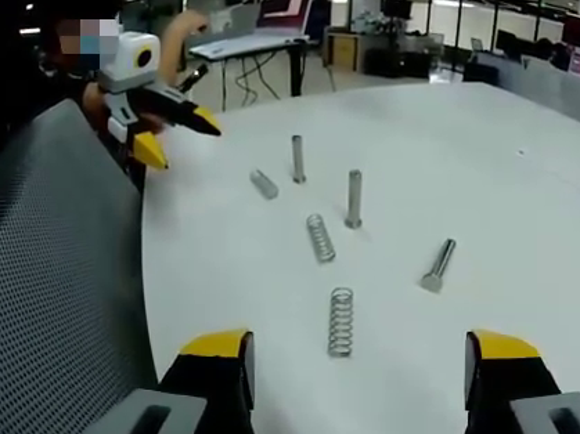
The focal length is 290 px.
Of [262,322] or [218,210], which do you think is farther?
[218,210]

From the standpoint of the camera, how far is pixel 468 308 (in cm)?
19.1

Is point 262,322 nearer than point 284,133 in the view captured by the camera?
Yes

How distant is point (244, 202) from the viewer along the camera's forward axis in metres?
0.346

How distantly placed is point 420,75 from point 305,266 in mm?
5235

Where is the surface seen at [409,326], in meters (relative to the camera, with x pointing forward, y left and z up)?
(0.190, -0.083, -0.081)

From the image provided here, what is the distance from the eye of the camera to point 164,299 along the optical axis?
0.237 meters

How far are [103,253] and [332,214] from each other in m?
0.252

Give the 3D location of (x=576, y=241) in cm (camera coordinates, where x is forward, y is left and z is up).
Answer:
(21.8, -32.6, -3.2)

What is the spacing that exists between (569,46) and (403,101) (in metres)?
3.586

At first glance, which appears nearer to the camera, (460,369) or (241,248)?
(460,369)

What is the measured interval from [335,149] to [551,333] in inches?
14.90

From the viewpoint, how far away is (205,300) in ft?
0.764

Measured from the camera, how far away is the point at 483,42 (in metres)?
3.564

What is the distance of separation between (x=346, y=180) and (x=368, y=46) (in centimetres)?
502.0

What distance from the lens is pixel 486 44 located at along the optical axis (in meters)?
3.517

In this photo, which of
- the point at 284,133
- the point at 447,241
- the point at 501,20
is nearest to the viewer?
the point at 447,241

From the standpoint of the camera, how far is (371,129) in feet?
1.668

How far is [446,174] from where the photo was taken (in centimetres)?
35.9

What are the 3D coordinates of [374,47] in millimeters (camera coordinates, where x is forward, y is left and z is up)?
(4293, -1330, 2928)

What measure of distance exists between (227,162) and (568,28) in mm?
4203

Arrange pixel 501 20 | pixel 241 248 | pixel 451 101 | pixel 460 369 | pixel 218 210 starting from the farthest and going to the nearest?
pixel 501 20 > pixel 451 101 > pixel 218 210 > pixel 241 248 > pixel 460 369

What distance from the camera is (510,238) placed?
244mm
